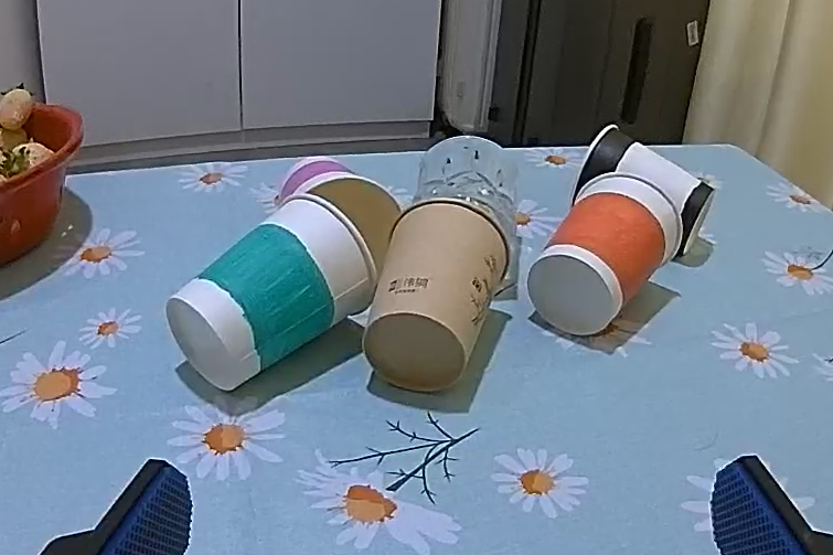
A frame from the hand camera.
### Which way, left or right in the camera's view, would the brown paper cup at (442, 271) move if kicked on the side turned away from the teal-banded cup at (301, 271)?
left

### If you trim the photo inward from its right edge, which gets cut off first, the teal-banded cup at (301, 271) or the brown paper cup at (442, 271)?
the brown paper cup

